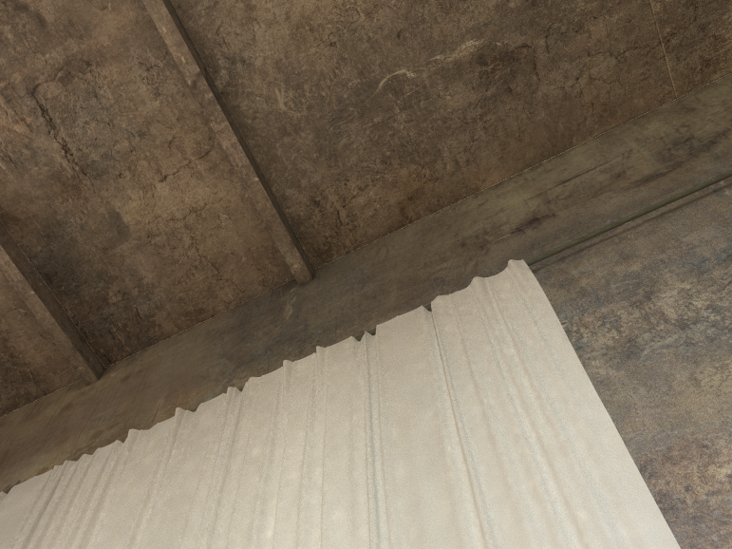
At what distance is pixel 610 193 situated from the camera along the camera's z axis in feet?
28.3

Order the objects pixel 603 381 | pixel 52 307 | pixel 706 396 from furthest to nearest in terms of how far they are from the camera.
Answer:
pixel 52 307 > pixel 603 381 > pixel 706 396

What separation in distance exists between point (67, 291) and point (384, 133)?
4.51m

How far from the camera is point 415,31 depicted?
9.84m

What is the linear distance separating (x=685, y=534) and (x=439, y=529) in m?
1.39

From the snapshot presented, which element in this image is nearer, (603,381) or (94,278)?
(603,381)

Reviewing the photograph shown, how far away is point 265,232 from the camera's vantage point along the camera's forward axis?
418 inches

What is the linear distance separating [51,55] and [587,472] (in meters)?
7.87

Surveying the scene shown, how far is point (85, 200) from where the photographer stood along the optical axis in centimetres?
1041

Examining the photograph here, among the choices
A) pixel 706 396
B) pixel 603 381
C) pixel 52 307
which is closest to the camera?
pixel 706 396

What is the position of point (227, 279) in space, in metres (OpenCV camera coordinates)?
(-1.78, 0.07, 10.82)

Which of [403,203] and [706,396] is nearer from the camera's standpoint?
[706,396]

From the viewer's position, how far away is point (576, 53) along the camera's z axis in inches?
392

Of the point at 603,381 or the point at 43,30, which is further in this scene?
the point at 43,30

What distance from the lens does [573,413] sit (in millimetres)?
5285

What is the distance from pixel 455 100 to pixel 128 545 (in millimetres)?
6300

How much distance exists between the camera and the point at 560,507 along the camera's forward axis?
459 centimetres

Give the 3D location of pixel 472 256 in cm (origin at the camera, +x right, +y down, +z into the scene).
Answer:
(110, -17, 879)

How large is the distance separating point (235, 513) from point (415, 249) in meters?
4.54

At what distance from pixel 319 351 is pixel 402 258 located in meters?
2.19

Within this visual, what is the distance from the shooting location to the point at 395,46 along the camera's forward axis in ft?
32.5

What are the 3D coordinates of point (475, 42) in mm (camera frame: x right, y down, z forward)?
(1213, -2547, 9895)

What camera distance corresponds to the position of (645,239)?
7.37 meters
